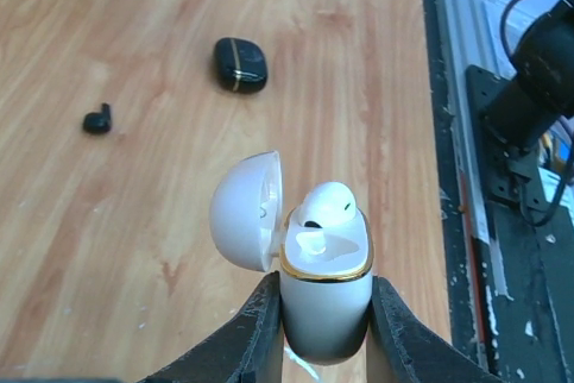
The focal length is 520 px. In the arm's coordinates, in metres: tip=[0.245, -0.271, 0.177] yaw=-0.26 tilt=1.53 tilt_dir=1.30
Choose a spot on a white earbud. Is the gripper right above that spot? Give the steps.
White earbud: pixel (328, 208)
Spot straight below the gripper: (327, 284)
Gap right in the picture ~ -0.007 m
Gap up in the picture ~ 0.008 m
Picture right, in the arm's axes = (cos(yaw), sin(yaw)) = (cos(-0.26), sin(-0.26)) = (0.966, -0.257)
Picture up, in the arm's axes = (-sin(yaw), cos(yaw)) = (0.257, 0.966)
Move = gap right * picture right + gap up * picture up = -0.007 * (0.966, -0.257) + 0.008 * (0.257, 0.966) = (-0.005, 0.010) m
New position = tip + move = (0.245, -0.271) + (-0.005, 0.010) = (0.240, -0.261) m
Distance to move = sqrt((-0.005)**2 + 0.010**2) = 0.011 m
Lined up (within 0.02 m)? 0.011 < 0.02, so yes
